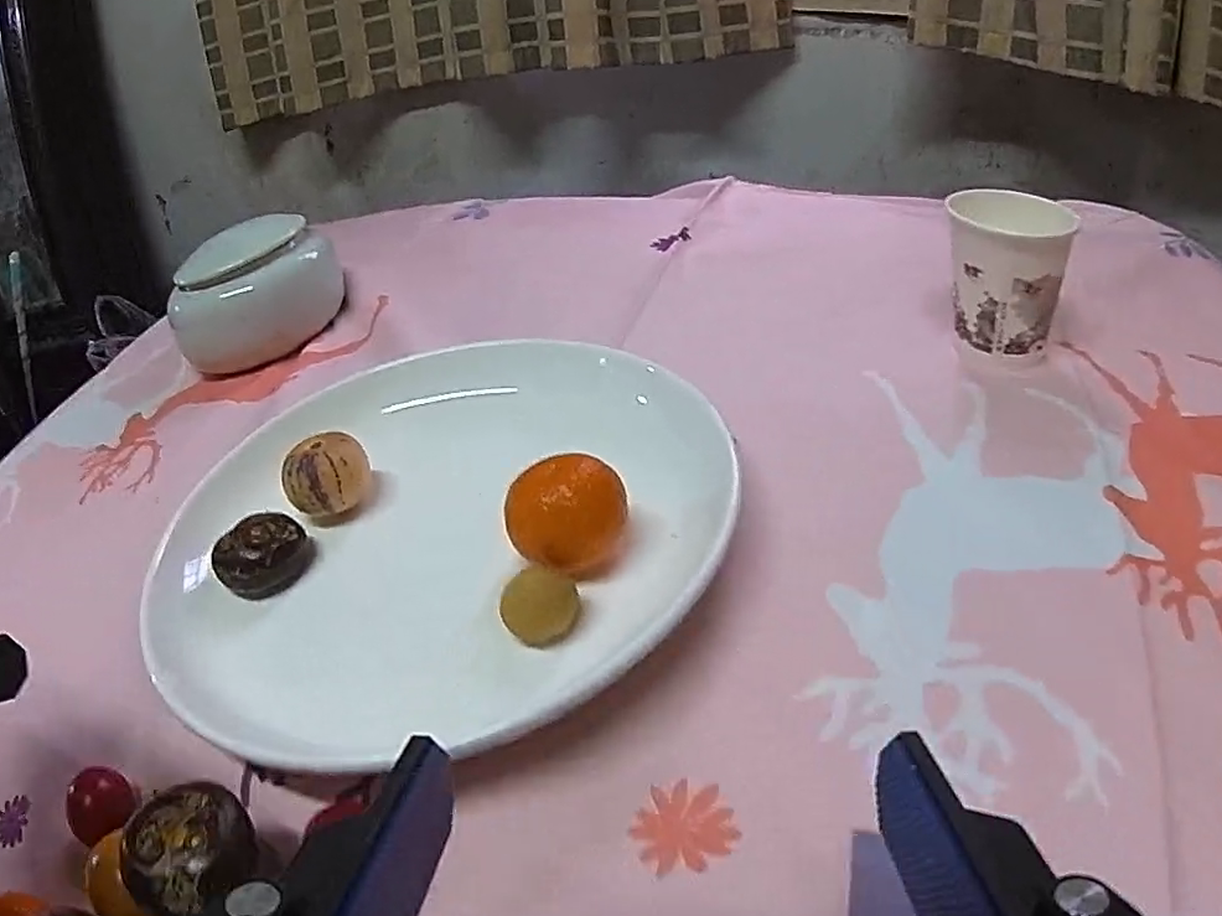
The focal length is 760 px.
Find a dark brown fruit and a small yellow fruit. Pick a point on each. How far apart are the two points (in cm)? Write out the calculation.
Dark brown fruit: at (262, 553), depth ≈ 29.0 cm
Small yellow fruit: at (540, 606), depth ≈ 25.8 cm
Offset across the image ≈ 12.9 cm
Depth offset = 29.0 - 25.8 = 3.2 cm
Distance = √(offset across the image² + depth offset²) = √(12.9² + 3.2²) = 13.3 cm
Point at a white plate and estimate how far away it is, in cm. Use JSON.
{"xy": [383, 699], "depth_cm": 25.6}
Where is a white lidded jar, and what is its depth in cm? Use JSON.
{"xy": [255, 299], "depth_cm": 44.4}
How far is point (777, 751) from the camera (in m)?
0.234
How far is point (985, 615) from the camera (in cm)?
25.9
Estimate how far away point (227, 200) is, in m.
1.161
